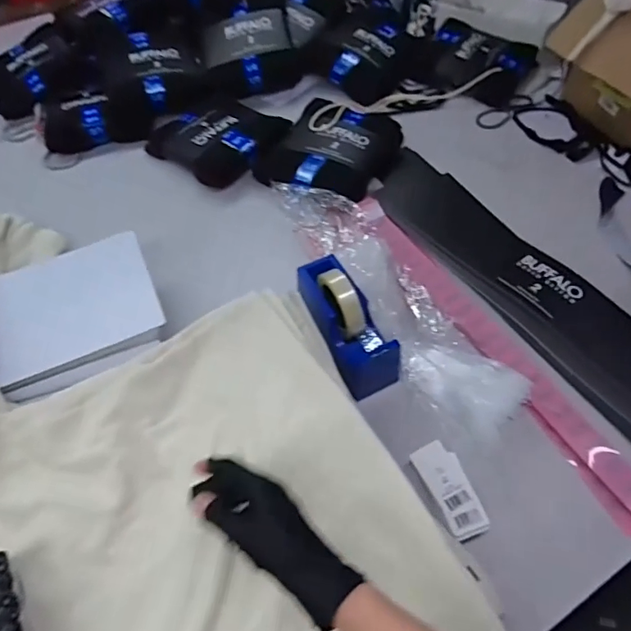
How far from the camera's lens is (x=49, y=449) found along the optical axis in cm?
56.4

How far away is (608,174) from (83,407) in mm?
1080

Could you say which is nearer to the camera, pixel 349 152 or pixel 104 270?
pixel 104 270

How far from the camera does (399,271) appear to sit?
824 mm

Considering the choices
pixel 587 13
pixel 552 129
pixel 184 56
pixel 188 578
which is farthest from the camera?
pixel 184 56

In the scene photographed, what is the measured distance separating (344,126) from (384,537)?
847 mm

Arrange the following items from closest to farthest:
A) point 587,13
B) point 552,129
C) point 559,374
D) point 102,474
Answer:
point 102,474, point 559,374, point 587,13, point 552,129

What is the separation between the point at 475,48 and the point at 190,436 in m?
1.167

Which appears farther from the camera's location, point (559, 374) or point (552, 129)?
point (552, 129)

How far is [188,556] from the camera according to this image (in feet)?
1.640

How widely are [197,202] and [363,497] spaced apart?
0.767 m

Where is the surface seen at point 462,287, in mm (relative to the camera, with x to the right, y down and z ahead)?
(249, -48, 824)

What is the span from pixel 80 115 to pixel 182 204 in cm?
34.6

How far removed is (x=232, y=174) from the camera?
1040mm

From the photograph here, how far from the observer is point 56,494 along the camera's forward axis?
544 mm

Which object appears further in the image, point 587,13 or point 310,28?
point 310,28

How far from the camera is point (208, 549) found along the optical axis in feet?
1.645

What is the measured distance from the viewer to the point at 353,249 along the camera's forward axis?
831 mm

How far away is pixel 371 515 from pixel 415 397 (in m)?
0.264

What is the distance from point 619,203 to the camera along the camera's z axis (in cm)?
96.5

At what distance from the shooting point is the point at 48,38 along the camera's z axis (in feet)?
4.347

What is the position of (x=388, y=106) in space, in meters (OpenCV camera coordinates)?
(0.177, -0.505, 1.179)

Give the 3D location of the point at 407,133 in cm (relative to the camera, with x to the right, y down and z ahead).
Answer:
(20.9, -41.2, 110.5)
